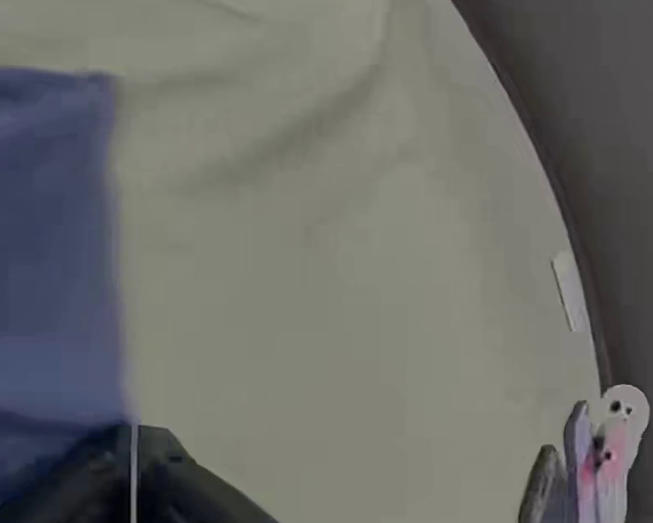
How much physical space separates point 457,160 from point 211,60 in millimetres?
222

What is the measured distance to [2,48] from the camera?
11.7cm

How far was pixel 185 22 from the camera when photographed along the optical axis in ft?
0.605

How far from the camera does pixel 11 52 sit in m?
0.119

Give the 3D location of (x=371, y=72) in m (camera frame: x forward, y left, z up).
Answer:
(0.298, -0.035, 0.120)

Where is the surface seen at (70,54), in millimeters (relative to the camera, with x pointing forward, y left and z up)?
(137, 85, 74)

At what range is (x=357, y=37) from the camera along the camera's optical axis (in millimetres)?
306

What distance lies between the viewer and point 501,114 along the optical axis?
523mm

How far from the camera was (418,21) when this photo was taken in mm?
437

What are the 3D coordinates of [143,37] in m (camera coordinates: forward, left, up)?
(0.164, 0.068, 0.090)

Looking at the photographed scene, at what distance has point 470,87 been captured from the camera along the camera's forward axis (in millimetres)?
467

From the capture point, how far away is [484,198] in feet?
1.208

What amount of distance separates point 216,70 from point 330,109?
0.072m

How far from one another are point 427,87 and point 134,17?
263mm

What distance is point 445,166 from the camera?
0.331 metres

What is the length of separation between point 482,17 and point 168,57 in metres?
0.613
